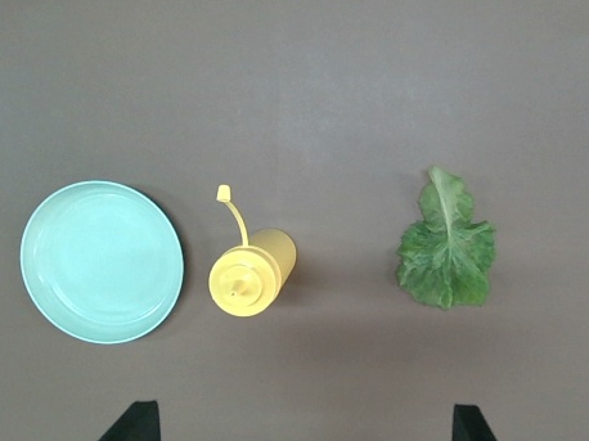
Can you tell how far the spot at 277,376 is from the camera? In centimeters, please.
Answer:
roughly 62.8 cm
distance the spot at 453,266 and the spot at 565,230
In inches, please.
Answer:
roughly 5.6 in
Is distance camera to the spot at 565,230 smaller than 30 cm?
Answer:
no
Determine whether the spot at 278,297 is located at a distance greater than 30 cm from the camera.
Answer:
yes
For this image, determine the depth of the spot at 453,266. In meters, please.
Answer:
roughly 0.568 m
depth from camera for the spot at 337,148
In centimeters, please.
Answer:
roughly 59.1 cm
